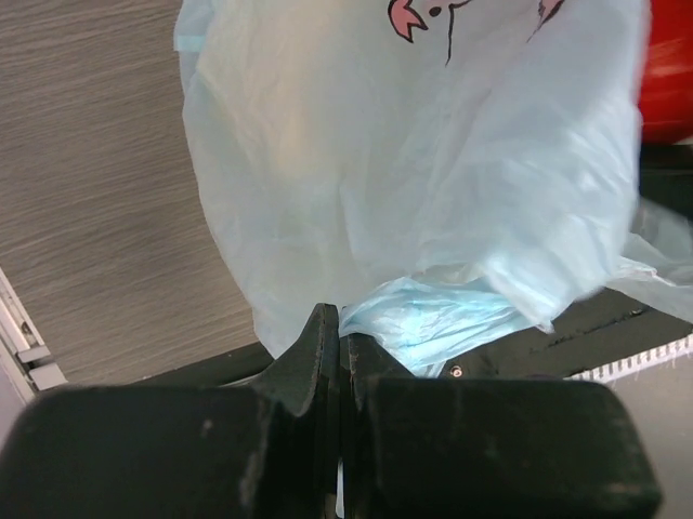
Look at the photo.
How much extra depth does the point at (x=650, y=377) have over the point at (x=221, y=275)?
A. 0.028 meters B. 0.065 meters C. 0.098 meters D. 0.043 meters
C.
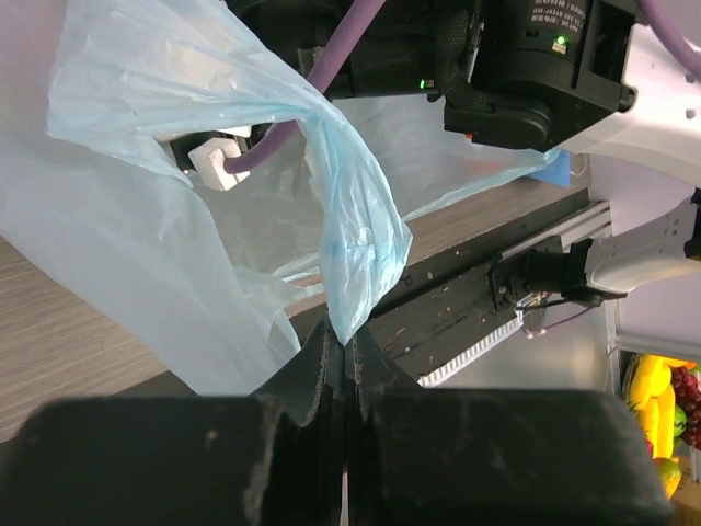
How much extra depth does the point at (x=461, y=39) have over the point at (x=346, y=218)?
A. 0.088 meters B. 0.058 meters
A.
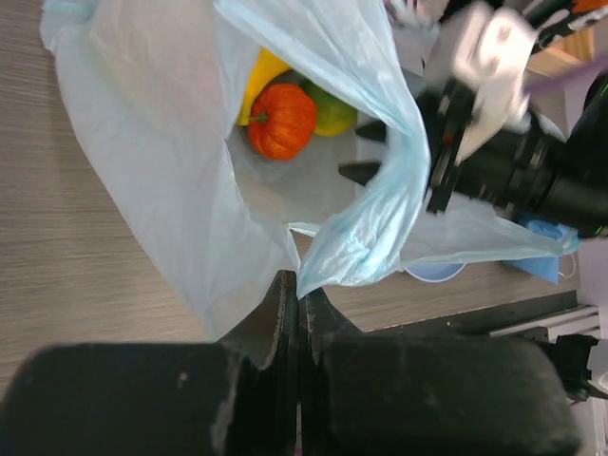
How much extra depth does the point at (x=346, y=298) have over the point at (x=420, y=157)?
A. 0.357 meters B. 0.244 meters
A.
